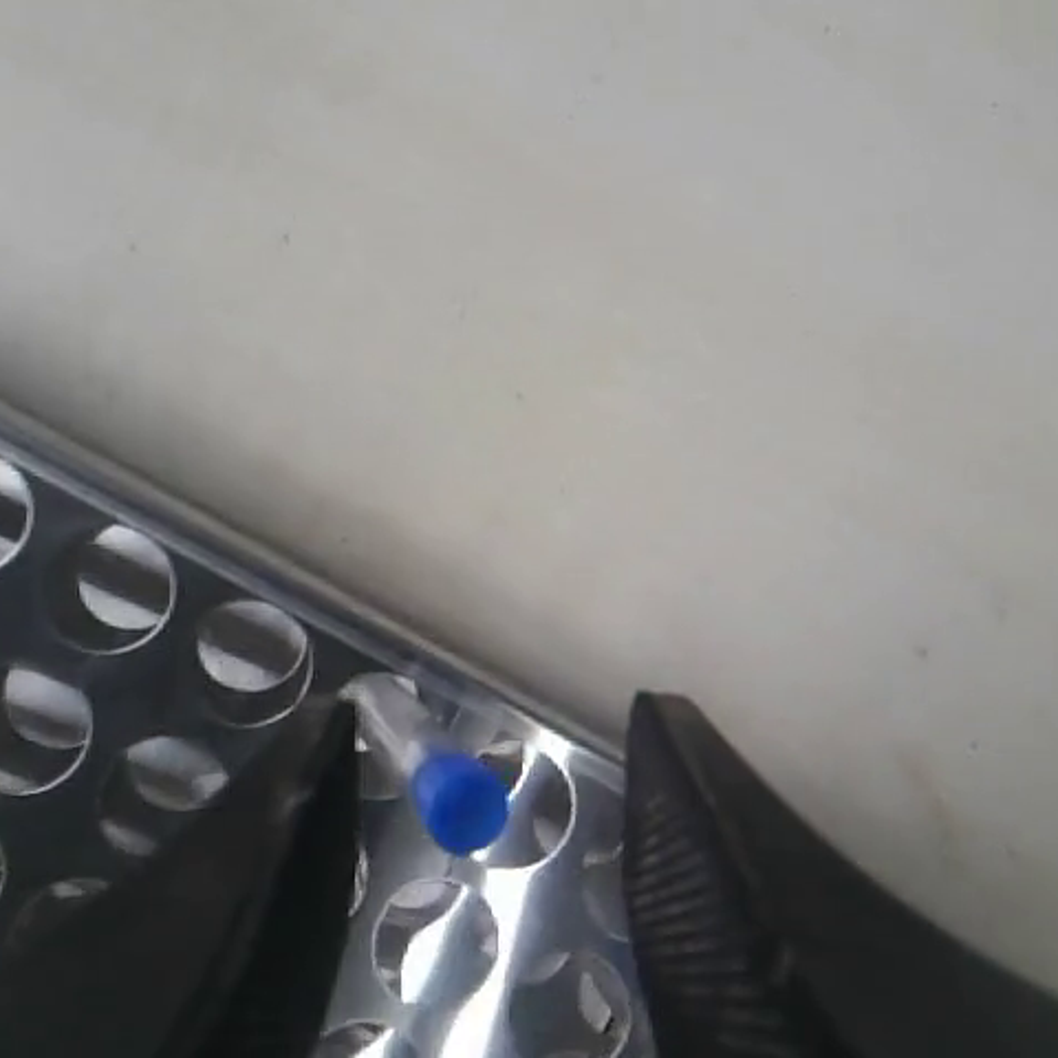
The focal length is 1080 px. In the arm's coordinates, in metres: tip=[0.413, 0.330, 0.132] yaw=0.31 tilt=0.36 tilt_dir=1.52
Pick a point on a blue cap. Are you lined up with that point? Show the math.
Blue cap: pixel (463, 803)
Spot straight below the gripper: (439, 661)
Offset right in the image ≈ 0.000 m
Offset up in the image ≈ -0.013 m
Image right, in the arm's axes = (cos(yaw), sin(yaw)) = (cos(0.31), sin(0.31)) = (0.952, 0.305)
Image up, in the arm's axes = (-sin(yaw), cos(yaw)) = (-0.305, 0.952)
Move = offset right × image right + offset up × image up = 0.000 × (0.952, 0.305) + (-0.013) × (-0.305, 0.952) = (0.004, -0.012) m
Target = tip + move = (0.413, 0.330) + (0.004, -0.012) = (0.417, 0.318) m
Distance to move = √(0.004² + (-0.012)²) = 0.013 m
Lined up (within 0.02 m)? 0.013 < 0.02, so yes
